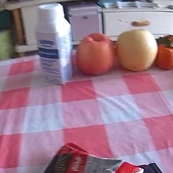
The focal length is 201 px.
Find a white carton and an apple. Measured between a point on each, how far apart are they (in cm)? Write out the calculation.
White carton: at (53, 48), depth ≈ 30.6 cm
Apple: at (94, 53), depth ≈ 32.5 cm
Offset in the image plane ≈ 6.7 cm
Depth offset = 32.5 − 30.6 = 1.9 cm
Straight-line distance = √(offset in the image plane² + depth offset²) = √(6.7² + 1.9²) = 7.0 cm
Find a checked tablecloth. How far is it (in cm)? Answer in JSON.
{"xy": [130, 118], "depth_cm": 26.8}
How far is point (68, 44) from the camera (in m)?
0.32
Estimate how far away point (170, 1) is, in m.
1.20
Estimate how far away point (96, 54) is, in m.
0.33
